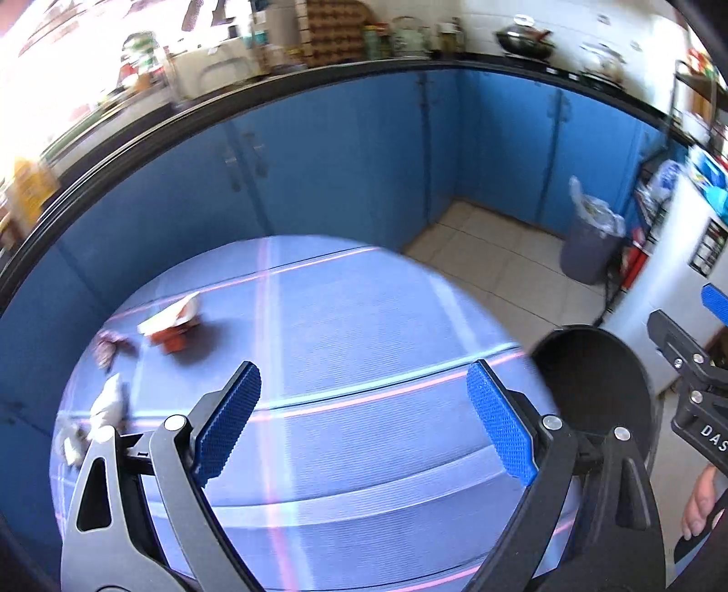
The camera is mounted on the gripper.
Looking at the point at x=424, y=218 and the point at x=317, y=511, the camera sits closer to the point at x=317, y=511.
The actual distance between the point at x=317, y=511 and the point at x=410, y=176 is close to 1037 millimetres.
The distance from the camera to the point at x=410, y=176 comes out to 979 millimetres.
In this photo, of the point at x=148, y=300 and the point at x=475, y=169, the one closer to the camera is the point at x=148, y=300.
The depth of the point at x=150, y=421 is 191 millimetres.
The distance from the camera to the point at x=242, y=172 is 486 millimetres.
